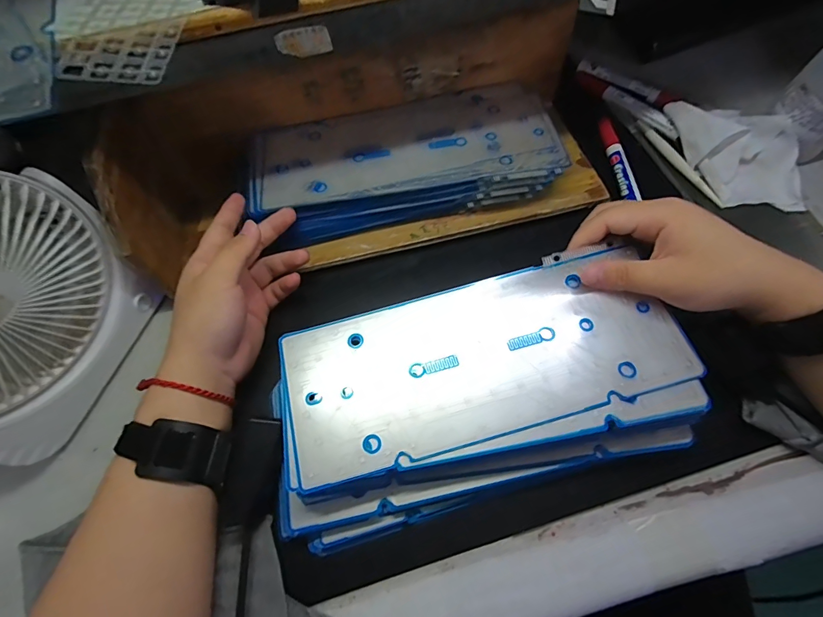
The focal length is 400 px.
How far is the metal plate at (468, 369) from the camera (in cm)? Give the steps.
Edge pixels: (287, 432), (690, 342)
Real size ~ 29.4 cm
Size in pixels = sqrt((690 - 287)**2 + (432 - 342)**2) = 413 px
Depth = focal length * real size / size in pixels = 400 * 29.4 / 413 = 28.5 cm
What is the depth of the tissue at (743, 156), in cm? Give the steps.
Edge pixels: (664, 107), (805, 209)
Real size ~ 17.4 cm
Size in pixels = sqrt((805 - 664)**2 + (209 - 107)**2) = 174 px
Depth = focal length * real size / size in pixels = 400 * 17.4 / 174 = 40.0 cm
